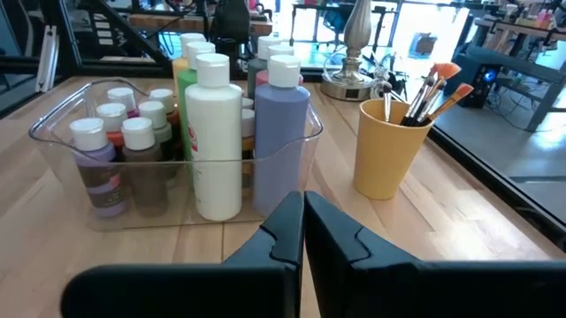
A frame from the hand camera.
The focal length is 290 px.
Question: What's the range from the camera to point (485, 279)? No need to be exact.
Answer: approx. 3 cm

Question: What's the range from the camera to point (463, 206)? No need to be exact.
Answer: approx. 36 cm

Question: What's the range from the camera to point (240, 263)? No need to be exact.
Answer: approx. 6 cm

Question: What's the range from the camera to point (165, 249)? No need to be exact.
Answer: approx. 27 cm

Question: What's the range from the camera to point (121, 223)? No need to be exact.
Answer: approx. 28 cm

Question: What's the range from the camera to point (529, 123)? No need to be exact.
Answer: approx. 278 cm

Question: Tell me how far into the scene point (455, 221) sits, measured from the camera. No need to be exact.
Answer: approx. 33 cm

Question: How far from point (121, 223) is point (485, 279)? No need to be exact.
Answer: approx. 31 cm

